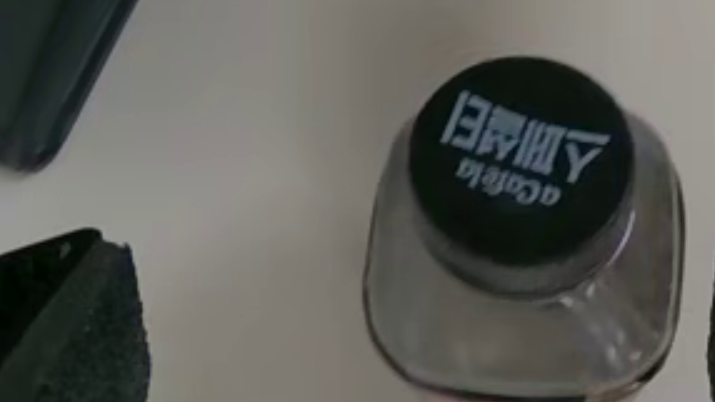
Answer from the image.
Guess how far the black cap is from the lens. I'd estimate 0.161 m.
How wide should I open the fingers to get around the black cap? I'd say 0.036 m.
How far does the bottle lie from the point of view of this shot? Depth: 0.156 m.
